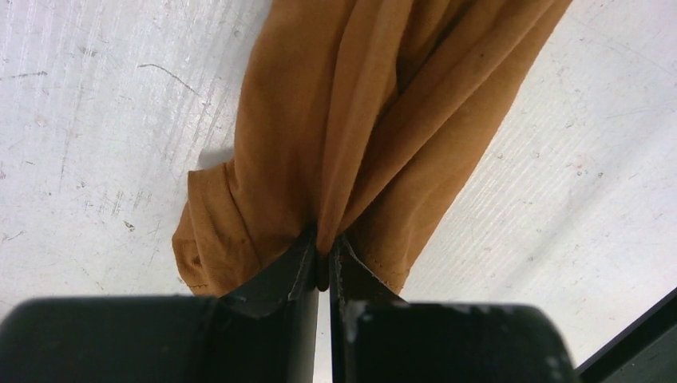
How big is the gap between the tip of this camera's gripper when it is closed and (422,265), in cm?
5.5

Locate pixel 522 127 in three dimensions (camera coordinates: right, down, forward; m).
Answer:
(0.076, -0.028, 0.141)

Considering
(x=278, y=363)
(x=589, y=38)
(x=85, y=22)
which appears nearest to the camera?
(x=278, y=363)

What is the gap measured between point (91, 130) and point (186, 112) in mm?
34

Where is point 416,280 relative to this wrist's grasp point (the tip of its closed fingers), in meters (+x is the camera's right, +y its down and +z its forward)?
(0.046, 0.026, 0.026)

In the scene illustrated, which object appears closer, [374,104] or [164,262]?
[374,104]

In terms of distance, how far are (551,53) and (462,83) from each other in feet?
0.148

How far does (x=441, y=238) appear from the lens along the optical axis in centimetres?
16.4

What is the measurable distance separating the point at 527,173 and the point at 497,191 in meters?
0.015

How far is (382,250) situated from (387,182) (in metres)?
0.030

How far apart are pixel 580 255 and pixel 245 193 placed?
0.578 ft

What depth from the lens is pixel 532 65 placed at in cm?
12.8

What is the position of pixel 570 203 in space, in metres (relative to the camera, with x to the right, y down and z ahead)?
(0.112, 0.003, 0.163)

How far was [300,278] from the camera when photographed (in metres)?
0.089

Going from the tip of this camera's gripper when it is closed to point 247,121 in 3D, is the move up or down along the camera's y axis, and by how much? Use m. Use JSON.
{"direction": "up", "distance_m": 0.041}

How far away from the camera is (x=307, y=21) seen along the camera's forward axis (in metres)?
0.105

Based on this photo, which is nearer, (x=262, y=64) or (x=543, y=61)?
(x=262, y=64)

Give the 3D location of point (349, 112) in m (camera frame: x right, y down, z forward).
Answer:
(0.004, -0.026, 0.110)

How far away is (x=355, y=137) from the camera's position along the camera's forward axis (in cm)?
11.1

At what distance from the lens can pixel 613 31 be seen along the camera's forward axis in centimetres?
12.6

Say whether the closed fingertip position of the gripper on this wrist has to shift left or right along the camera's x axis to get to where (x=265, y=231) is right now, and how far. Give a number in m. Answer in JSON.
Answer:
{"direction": "left", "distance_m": 0.021}

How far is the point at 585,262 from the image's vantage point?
185 millimetres

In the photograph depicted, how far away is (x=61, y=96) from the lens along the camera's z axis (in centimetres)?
11.4

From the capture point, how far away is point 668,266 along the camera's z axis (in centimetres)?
19.5

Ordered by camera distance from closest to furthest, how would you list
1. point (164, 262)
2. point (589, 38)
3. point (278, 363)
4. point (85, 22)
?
point (278, 363), point (85, 22), point (589, 38), point (164, 262)

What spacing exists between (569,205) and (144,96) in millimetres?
187

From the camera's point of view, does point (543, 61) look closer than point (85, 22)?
No
